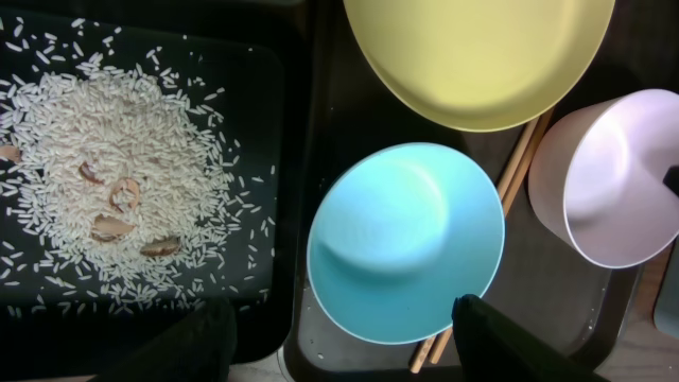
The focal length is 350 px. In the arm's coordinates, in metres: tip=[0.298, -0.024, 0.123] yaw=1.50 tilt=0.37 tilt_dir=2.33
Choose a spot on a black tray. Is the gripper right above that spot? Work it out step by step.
Black tray: pixel (74, 345)
Where the gripper would land: (288, 208)
Offset right in the image: about -0.120 m
Offset up in the image: about -0.070 m
Image right, in the arm's axes = (cos(yaw), sin(yaw)) = (cos(1.50), sin(1.50)) = (0.071, 0.997)
Image up, in the arm's axes = (-sin(yaw), cos(yaw)) = (-0.997, 0.071)
Move = offset right * image right + offset up * image up = -0.120 * (0.071, 0.997) + (-0.070) * (-0.997, 0.071) = (0.061, -0.125) m
Goal = tip + move = (0.298, -0.024) + (0.061, -0.125) = (0.359, -0.149) m
Length of the move = sqrt(0.061^2 + (-0.125)^2) = 0.139 m
Lined up (within 0.02 m)? 0.139 >= 0.02, so no
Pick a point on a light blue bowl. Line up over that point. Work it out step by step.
Light blue bowl: pixel (406, 237)
Where the gripper would land: (288, 208)
Offset right in the image: about 0.083 m
Offset up in the image: about -0.025 m
Image right, in the arm's axes = (cos(yaw), sin(yaw)) = (cos(1.50), sin(1.50)) = (0.071, 0.997)
Image up, in the arm's axes = (-sin(yaw), cos(yaw)) = (-0.997, 0.071)
Move = offset right * image right + offset up * image up = 0.083 * (0.071, 0.997) + (-0.025) * (-0.997, 0.071) = (0.031, 0.081) m
Goal = tip + move = (0.298, -0.024) + (0.031, 0.081) = (0.329, 0.057) m
Length of the move = sqrt(0.031^2 + 0.081^2) = 0.087 m
Already lined up (within 0.02 m)? 0.087 >= 0.02, so no
